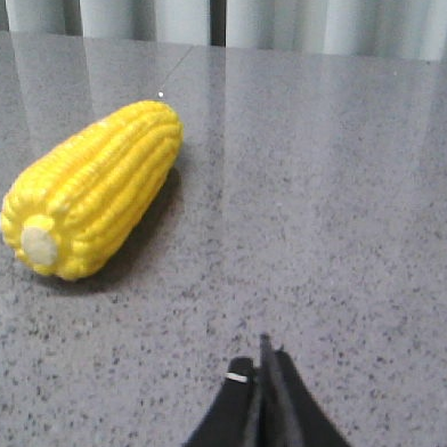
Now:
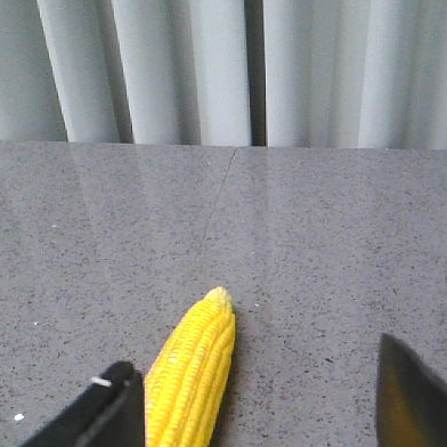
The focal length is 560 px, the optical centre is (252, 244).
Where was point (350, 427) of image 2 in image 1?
[309, 224]
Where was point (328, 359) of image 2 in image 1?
[286, 179]
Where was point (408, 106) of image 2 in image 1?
[376, 13]
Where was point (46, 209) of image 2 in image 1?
out of view
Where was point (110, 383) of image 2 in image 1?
on the gripper
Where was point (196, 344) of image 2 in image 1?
[133, 119]
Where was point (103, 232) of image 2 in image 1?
[37, 86]
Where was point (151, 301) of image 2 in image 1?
hidden
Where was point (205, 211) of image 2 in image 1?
[156, 81]
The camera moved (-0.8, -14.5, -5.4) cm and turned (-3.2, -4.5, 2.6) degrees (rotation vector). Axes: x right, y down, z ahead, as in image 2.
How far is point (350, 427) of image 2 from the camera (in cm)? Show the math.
Match in image 1: (309, 224)
Lens distortion: small
Corrected for the turn = (309, 224) rotated by (3.2, 4.5, -2.6) degrees = (352, 189)
Shift in y = 189 − 427 = -238 px
Pixels from centre = 189 − 244 = -55 px
Depth = (focal length × move down − pixels from centre × move ahead) / shift = (560 × (-14.5) − (-55) × (-5.4)) / (-238) = (-8120 − 297) / (-238) = -8417 / (-238) = 35.4 cm
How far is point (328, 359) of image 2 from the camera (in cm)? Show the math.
Match in image 1: (286, 179)
Lens distortion: small
Corrected for the turn = (286, 179) rotated by (3.2, 4.5, -2.6) degrees = (327, 144)
Shift in y = 144 − 359 = -215 px
Pixels from centre = 144 − 244 = -100 px
Depth = (focal length × move down − pixels from centre × move ahead) / shift = (560 × (-14.5) − (-100) × (-5.4)) / (-215) = (-8120 − 540) / (-215) = -8660 / (-215) = 40.3 cm
